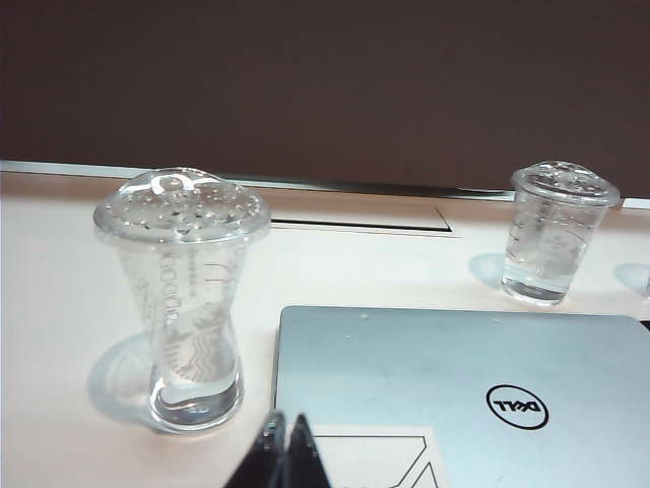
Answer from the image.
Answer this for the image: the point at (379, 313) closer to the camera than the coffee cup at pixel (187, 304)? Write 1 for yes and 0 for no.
0

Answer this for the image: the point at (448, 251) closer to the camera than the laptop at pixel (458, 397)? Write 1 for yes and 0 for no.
0

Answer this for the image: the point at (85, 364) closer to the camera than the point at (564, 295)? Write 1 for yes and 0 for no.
1

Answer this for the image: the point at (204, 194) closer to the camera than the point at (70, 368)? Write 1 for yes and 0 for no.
1

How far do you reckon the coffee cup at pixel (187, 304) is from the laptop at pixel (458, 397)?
19.4 centimetres.

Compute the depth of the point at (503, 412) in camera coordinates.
30.9 centimetres.

